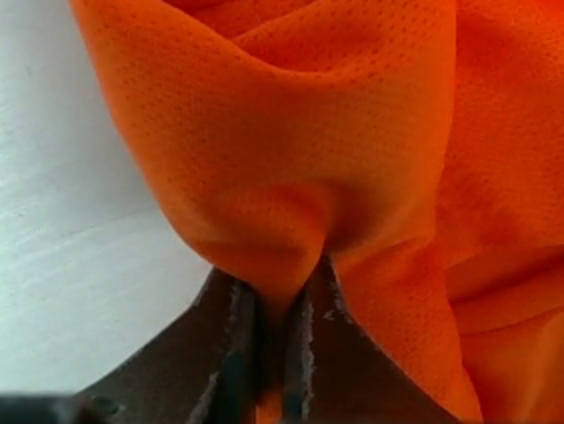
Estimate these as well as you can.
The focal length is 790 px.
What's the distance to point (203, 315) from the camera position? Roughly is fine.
approx. 0.11 m

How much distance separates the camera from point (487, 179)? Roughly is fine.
approx. 0.16 m

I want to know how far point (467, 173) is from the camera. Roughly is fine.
approx. 0.16 m

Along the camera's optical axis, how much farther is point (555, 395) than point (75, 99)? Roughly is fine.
approx. 0.07 m

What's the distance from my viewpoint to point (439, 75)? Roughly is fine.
approx. 0.12 m

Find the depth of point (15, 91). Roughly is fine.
approx. 0.14 m

